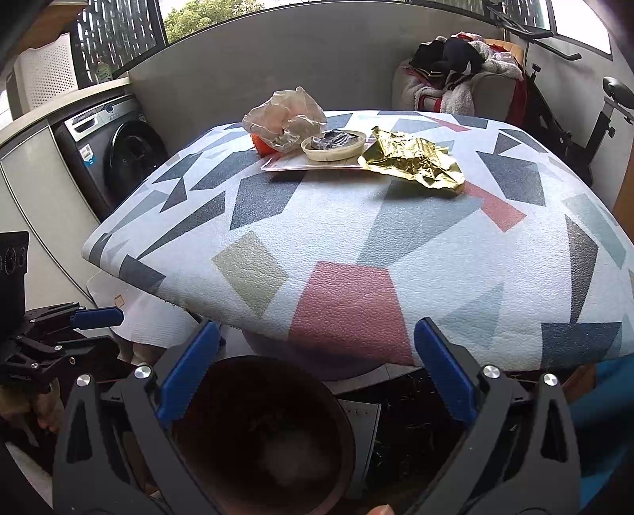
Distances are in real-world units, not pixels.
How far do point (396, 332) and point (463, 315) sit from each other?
0.048 meters

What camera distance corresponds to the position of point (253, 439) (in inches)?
13.02

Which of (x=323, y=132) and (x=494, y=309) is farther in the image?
(x=323, y=132)

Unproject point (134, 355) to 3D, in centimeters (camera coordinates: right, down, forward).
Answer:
(-62.4, 34.7, 60.6)

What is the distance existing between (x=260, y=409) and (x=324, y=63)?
4.533 feet

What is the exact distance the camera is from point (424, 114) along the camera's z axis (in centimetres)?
46.5

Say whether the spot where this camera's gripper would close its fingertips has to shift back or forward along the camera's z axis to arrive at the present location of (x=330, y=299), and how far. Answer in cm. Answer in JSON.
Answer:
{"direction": "forward", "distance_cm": 3.9}

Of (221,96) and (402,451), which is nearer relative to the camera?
(402,451)

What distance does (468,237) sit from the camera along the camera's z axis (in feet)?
0.593

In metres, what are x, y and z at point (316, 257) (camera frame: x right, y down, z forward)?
(0.000, 0.003, 0.199)

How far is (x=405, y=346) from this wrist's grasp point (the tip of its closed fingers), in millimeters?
59

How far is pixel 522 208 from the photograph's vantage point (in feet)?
0.632

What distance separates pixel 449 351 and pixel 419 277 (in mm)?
91

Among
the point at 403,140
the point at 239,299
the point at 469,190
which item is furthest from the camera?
the point at 403,140

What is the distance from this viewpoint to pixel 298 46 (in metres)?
0.871

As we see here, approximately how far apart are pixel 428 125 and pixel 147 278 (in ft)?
1.739

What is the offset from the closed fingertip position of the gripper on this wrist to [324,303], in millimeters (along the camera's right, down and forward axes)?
(4, -2, 38)

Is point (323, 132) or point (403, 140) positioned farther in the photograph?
point (323, 132)

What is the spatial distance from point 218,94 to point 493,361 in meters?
1.375

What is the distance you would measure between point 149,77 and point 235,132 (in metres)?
0.870

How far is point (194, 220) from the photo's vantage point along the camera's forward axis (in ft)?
0.931

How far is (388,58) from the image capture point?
0.947 meters

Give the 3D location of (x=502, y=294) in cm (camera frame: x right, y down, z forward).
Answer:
(13.4, 2.9, 13.7)

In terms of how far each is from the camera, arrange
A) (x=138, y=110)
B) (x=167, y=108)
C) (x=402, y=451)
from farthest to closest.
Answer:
(x=167, y=108), (x=138, y=110), (x=402, y=451)

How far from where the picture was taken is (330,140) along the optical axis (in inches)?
11.99

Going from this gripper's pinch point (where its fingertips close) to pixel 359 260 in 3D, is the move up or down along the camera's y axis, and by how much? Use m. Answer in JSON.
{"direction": "up", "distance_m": 0.031}

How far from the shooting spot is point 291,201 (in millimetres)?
266
